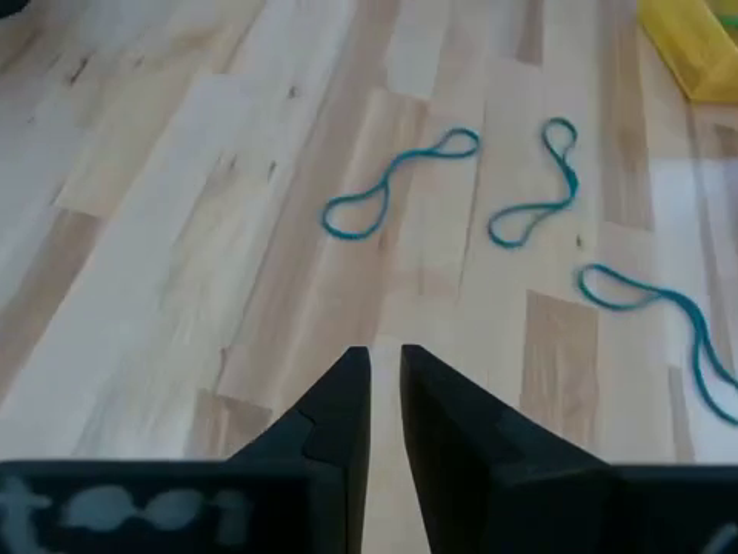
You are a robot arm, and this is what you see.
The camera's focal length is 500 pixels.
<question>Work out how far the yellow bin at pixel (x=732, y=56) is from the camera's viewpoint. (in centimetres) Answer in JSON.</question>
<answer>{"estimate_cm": 39.5}</answer>
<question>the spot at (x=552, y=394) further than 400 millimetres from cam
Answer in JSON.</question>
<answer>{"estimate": false}</answer>
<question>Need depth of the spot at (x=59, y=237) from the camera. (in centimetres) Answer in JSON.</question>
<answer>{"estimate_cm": 28.7}</answer>
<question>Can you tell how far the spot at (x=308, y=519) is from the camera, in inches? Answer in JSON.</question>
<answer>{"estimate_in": 1.4}</answer>
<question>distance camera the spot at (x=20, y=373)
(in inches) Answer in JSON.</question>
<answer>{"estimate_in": 9.7}</answer>
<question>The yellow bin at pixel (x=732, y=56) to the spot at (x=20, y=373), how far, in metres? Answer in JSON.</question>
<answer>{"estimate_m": 0.531}</answer>
